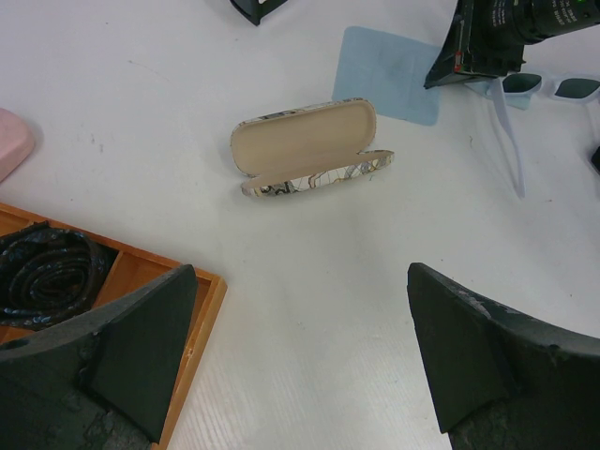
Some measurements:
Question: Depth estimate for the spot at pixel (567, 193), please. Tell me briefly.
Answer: Estimated at 42.2 centimetres.

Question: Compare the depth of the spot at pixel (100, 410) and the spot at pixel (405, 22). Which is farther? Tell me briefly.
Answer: That would be the spot at pixel (405, 22).

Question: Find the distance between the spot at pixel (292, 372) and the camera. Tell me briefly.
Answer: 33.2 centimetres, roughly.

